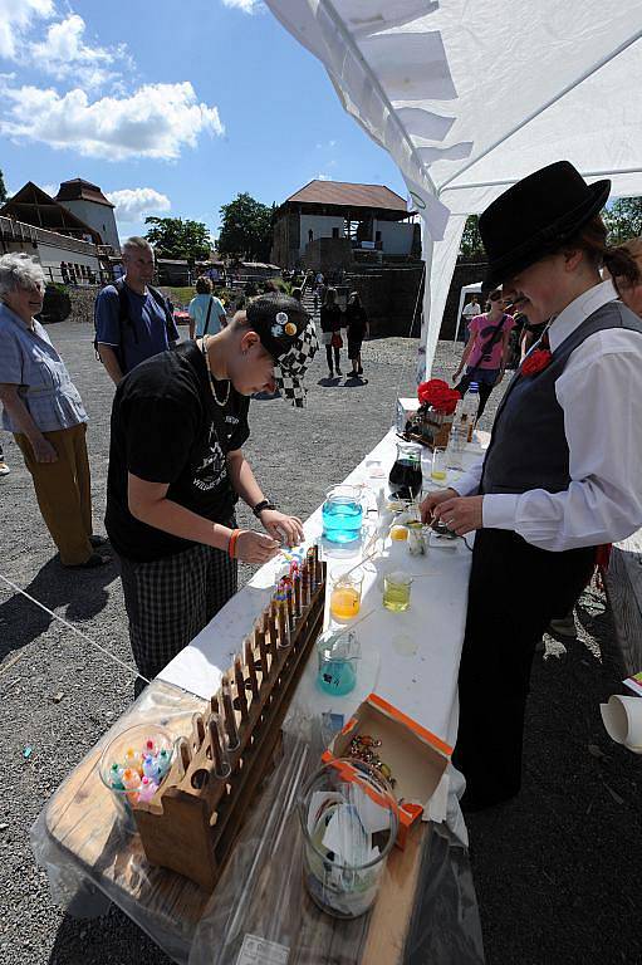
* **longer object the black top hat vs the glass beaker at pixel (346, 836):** the black top hat
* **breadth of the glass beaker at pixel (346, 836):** 123 millimeters
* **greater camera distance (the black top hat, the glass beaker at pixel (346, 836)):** the black top hat
